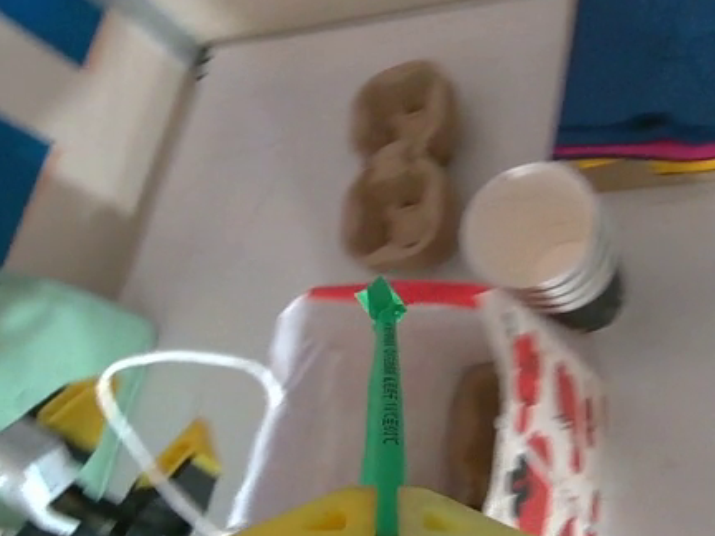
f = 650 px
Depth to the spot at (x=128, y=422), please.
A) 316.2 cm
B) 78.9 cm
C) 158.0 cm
B

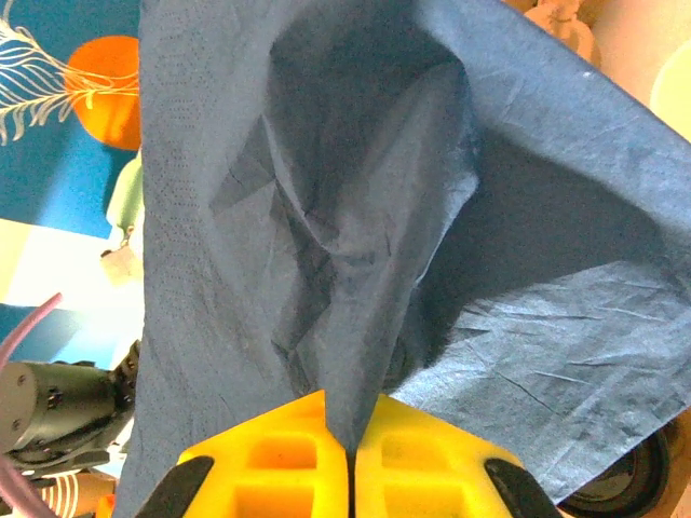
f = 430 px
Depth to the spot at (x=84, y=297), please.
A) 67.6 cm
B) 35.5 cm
A

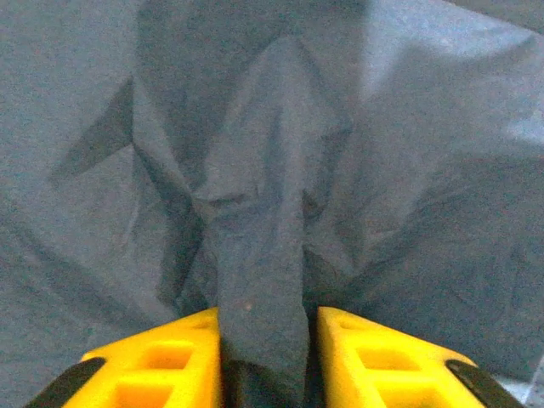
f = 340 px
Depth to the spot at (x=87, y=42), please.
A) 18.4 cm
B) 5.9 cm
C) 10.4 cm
C

